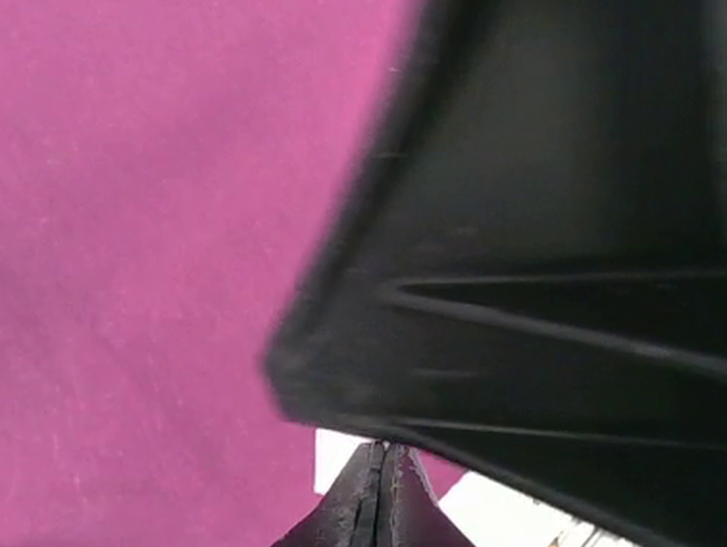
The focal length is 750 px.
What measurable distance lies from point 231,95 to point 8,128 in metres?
0.09

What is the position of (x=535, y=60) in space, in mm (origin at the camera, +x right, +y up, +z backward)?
(17, 20, -72)

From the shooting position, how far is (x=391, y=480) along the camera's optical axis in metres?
0.12

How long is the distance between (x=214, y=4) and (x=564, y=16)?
0.32m

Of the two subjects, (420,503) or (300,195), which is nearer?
(420,503)

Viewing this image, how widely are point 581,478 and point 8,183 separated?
30.2 centimetres

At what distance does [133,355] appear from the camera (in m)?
0.34

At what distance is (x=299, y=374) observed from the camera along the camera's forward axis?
4.46 inches

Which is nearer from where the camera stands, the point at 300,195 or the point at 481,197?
the point at 481,197

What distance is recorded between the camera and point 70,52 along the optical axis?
33.5cm

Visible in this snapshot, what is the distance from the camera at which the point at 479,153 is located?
80 millimetres

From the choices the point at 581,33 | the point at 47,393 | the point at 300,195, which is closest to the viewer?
the point at 581,33

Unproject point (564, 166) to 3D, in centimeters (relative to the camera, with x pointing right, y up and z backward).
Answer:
(2.0, 1.1, -7.5)

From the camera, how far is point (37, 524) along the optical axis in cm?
32.0

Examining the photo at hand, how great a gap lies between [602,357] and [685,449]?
14 millimetres

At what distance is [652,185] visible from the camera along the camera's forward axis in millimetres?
71

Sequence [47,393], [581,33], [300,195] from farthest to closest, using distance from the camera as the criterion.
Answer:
[300,195], [47,393], [581,33]

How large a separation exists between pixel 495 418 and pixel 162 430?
27.0 cm

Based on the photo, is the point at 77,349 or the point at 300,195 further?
the point at 300,195

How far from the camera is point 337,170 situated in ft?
1.22

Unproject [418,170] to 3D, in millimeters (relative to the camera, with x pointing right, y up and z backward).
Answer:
(6, 12, -86)

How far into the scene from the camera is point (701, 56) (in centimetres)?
6.2

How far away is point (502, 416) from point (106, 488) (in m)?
0.28
